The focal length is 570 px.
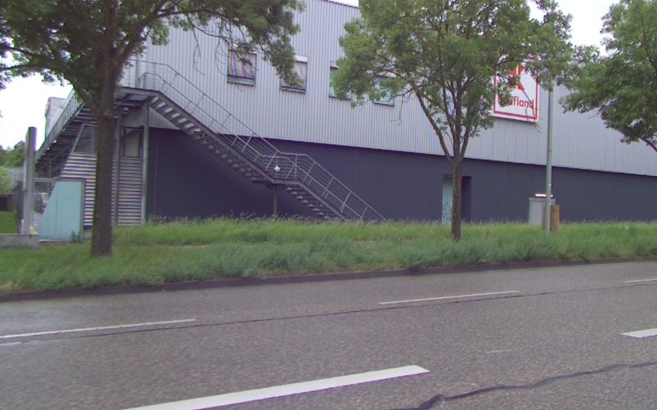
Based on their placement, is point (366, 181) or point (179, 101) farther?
point (366, 181)

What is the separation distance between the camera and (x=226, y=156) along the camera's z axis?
25310 mm

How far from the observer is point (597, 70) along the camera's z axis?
64.8 ft

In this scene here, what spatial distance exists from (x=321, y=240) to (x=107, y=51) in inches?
246

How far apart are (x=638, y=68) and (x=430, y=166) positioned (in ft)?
44.8

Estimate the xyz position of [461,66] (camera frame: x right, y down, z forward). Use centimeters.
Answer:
(382, -383, 1623)

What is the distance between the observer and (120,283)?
408 inches

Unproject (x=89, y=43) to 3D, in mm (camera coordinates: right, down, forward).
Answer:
(-5041, -3281, 11973)

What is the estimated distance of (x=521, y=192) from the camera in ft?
117

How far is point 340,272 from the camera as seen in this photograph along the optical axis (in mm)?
12440

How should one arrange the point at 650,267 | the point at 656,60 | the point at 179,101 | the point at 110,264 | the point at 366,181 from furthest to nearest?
the point at 366,181, the point at 179,101, the point at 656,60, the point at 650,267, the point at 110,264

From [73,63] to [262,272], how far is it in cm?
573

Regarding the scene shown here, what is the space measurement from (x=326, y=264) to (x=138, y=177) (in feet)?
49.0

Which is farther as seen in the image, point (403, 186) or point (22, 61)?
point (403, 186)

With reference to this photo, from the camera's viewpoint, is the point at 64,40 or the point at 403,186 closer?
the point at 64,40

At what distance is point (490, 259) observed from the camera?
14.5 m

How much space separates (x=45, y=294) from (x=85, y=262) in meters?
1.29

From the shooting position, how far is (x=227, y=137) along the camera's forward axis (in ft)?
84.9

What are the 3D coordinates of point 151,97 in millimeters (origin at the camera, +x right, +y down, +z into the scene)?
(-7479, -4399, 24024)

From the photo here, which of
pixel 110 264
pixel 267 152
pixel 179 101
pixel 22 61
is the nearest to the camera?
pixel 110 264

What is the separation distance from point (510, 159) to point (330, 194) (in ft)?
41.8

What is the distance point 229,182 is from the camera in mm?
26086

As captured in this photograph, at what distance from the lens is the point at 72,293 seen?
9.91 metres
